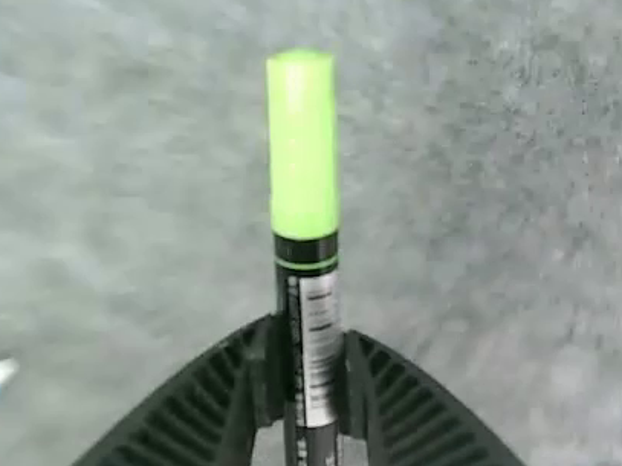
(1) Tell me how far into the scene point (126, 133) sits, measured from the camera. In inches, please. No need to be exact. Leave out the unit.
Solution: 7
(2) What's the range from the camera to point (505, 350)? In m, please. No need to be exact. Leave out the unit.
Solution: 0.22
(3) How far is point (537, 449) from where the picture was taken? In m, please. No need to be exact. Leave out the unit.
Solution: 0.23
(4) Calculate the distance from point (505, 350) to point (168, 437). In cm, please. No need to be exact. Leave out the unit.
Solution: 15
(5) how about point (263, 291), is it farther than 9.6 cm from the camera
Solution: Yes.
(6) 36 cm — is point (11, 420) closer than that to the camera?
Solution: Yes.
